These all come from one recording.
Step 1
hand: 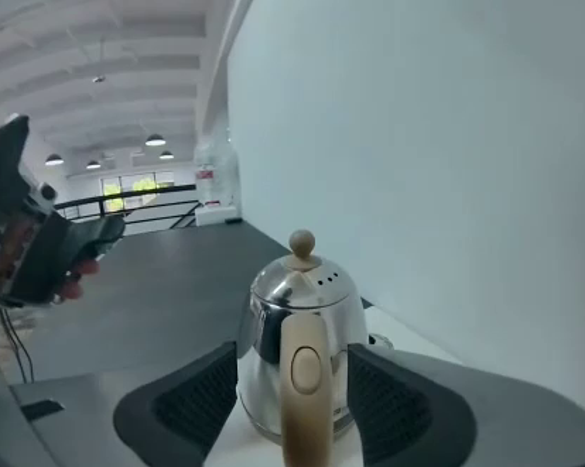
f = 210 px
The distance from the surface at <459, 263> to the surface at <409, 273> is 9.5cm.
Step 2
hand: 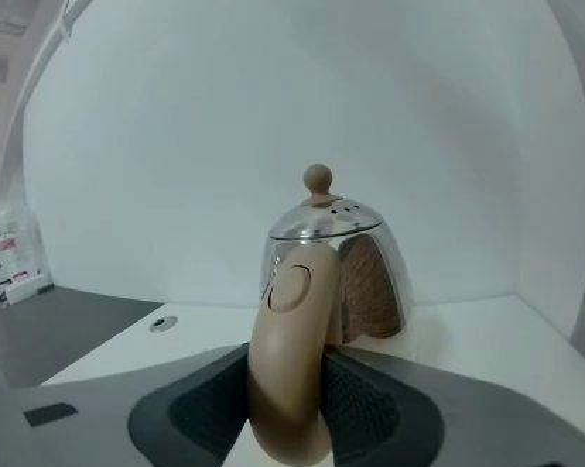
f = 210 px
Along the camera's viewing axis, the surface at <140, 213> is 47.7cm out.
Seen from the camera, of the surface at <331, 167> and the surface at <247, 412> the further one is the surface at <331, 167>.
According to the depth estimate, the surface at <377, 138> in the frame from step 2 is 30.1cm from the camera.
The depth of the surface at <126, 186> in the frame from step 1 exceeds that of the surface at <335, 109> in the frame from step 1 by 389.4cm.
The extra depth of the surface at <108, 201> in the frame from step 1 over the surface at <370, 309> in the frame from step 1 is 259.3cm.
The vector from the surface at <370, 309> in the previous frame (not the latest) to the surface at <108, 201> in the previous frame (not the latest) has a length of 435.5cm.
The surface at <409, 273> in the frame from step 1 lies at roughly 34.5cm from the camera.
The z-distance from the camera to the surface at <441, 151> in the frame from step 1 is 26.8cm.
